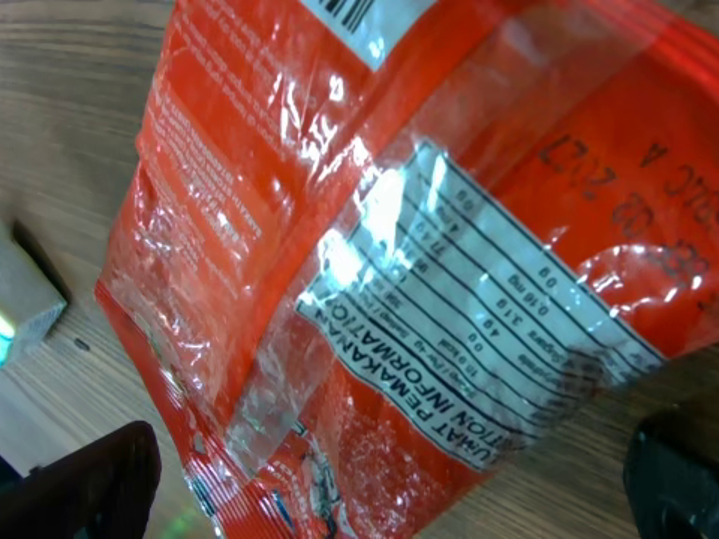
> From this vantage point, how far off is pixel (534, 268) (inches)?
2.2 inches
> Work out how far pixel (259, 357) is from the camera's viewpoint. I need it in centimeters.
9.1 centimeters
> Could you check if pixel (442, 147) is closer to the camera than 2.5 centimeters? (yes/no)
No
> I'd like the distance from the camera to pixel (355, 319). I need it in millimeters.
69 millimeters
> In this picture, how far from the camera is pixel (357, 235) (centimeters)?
6.6 centimeters
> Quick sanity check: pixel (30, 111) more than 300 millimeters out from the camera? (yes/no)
No
